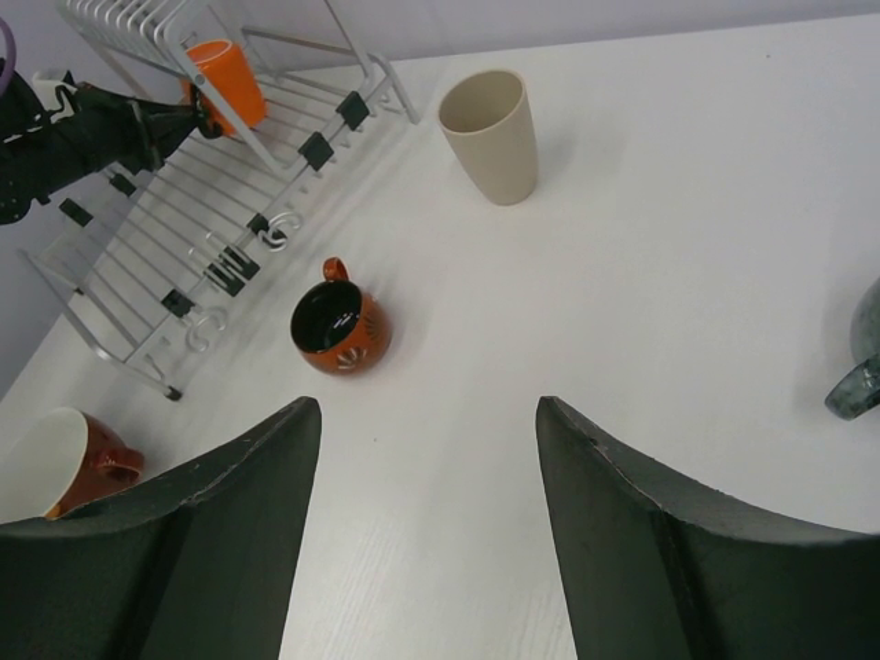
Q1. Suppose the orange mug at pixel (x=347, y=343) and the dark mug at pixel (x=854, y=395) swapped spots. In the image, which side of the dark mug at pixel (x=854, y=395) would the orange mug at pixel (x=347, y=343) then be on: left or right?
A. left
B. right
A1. B

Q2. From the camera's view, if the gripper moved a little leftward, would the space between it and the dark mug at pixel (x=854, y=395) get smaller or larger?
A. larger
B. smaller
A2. A

